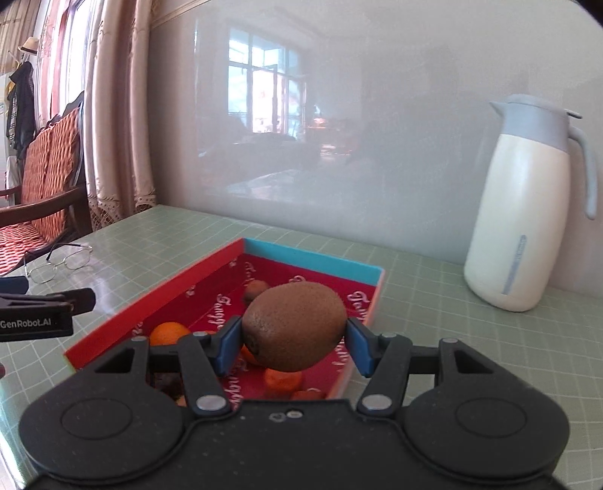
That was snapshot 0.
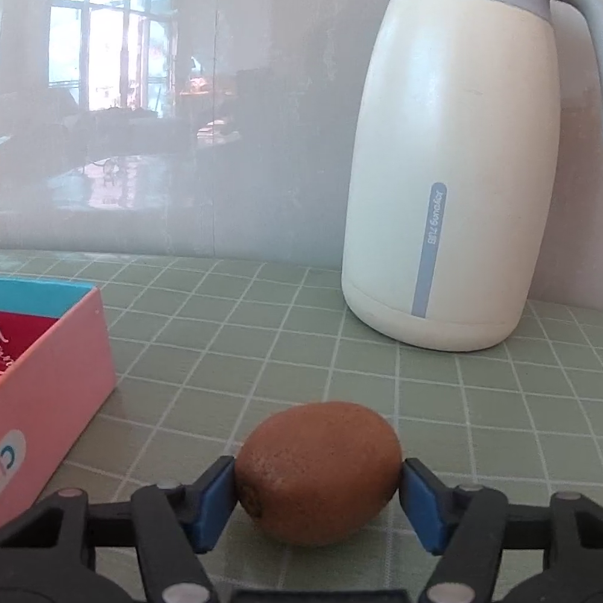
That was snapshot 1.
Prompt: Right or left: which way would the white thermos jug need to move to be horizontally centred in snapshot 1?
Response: left

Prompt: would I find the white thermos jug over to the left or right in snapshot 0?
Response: right

